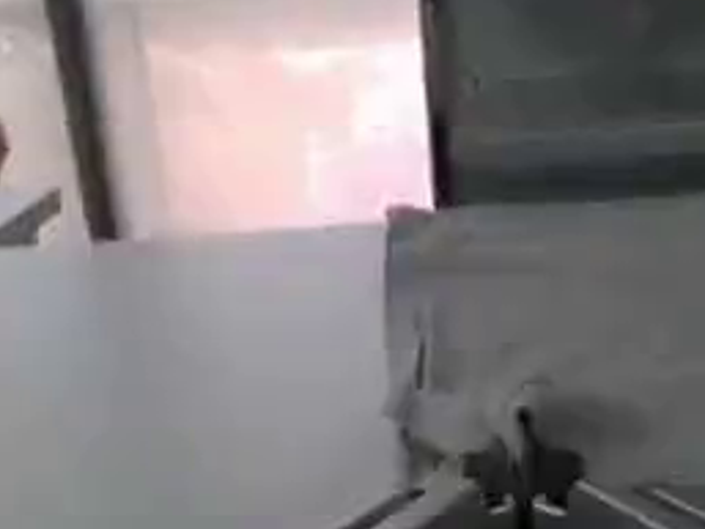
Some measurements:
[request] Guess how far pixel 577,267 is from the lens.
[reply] Approx. 0.532 meters
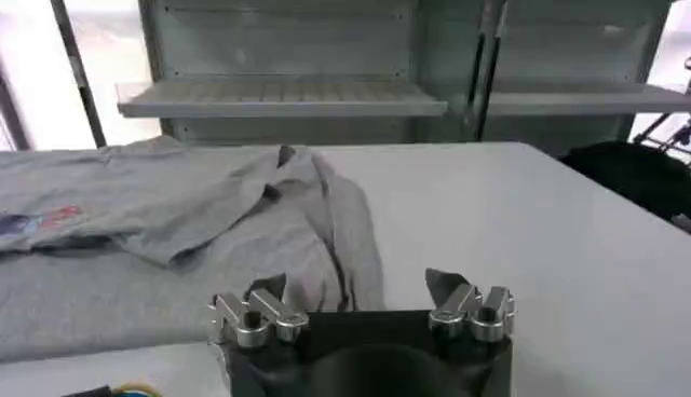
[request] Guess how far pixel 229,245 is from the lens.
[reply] Approx. 0.287 meters
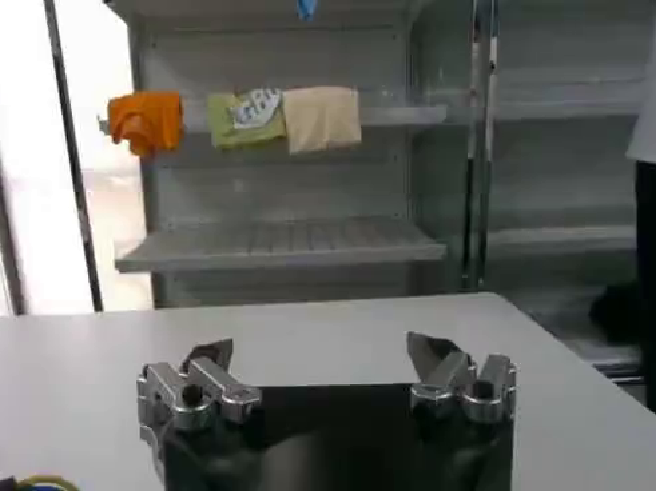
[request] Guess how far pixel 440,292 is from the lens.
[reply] Approx. 1.322 meters
